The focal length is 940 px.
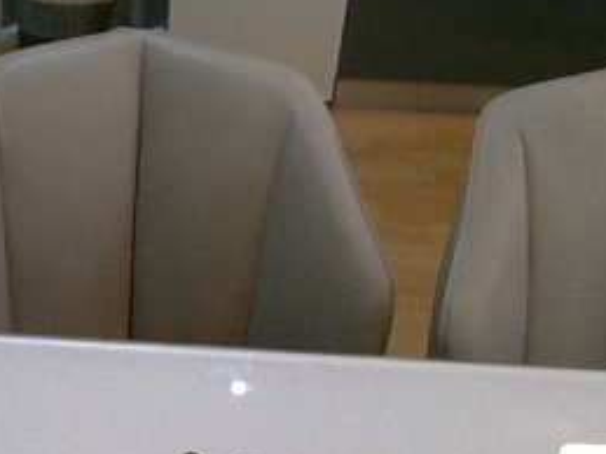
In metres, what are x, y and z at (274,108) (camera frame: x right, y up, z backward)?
(-0.029, 0.110, -0.895)

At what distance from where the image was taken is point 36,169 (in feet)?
2.90

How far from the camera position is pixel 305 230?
86.9 centimetres

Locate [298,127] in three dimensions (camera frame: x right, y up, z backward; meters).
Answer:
(-0.007, 0.092, -0.890)

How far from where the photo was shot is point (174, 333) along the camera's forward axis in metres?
0.94

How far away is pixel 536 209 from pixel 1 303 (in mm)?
511

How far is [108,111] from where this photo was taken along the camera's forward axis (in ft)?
2.96

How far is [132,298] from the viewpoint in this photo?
3.103 feet

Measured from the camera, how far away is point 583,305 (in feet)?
3.04

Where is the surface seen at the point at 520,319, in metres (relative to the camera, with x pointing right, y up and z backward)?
(0.190, -0.084, -0.876)

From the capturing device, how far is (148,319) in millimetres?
945

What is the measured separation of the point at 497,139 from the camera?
0.90 metres

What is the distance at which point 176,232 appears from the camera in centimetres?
91.9

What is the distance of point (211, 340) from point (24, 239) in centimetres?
21.3
